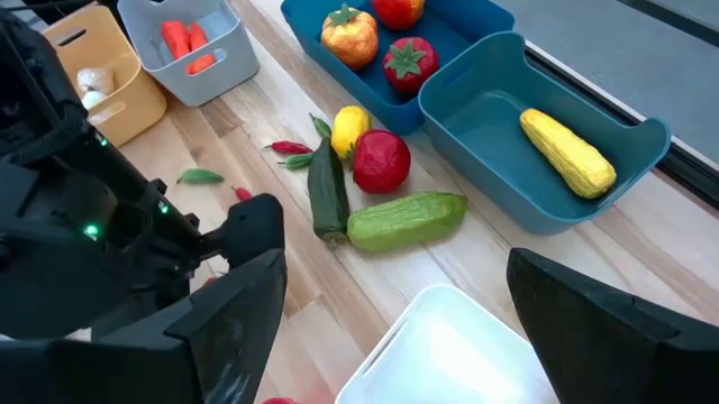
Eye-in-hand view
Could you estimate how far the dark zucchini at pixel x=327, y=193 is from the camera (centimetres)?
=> The depth is 40.0 cm.
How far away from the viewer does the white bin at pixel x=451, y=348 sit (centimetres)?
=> 34.0 cm, roughly.
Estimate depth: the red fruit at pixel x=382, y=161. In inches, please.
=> 14.7 in from the camera.
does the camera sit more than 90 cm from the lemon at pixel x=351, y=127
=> No
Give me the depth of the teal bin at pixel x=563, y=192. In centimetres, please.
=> 38.4 cm, roughly.
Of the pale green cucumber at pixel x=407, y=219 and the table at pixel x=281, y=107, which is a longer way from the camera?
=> I'd go with the table.
